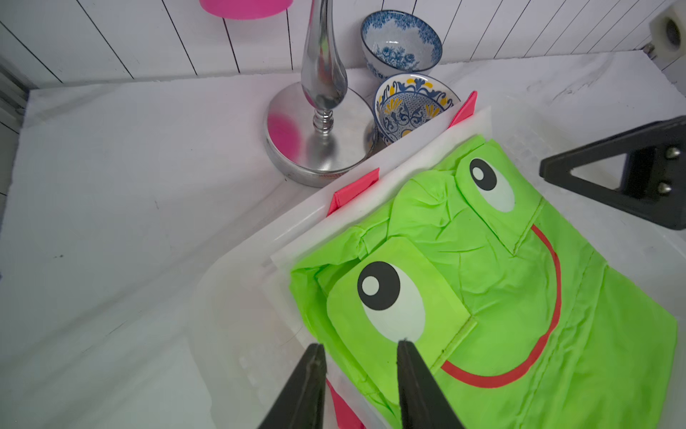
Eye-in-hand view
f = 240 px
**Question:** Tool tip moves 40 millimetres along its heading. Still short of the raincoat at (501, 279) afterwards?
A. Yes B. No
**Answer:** A.

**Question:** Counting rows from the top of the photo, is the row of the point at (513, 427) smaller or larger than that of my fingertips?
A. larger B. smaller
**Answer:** A.

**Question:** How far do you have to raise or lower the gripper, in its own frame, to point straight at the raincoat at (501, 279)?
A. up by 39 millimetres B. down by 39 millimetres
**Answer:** B.

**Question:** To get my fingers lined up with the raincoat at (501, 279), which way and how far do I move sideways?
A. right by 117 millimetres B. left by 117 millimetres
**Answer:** A.

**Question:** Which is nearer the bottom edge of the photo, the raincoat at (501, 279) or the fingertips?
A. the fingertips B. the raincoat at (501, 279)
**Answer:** A.

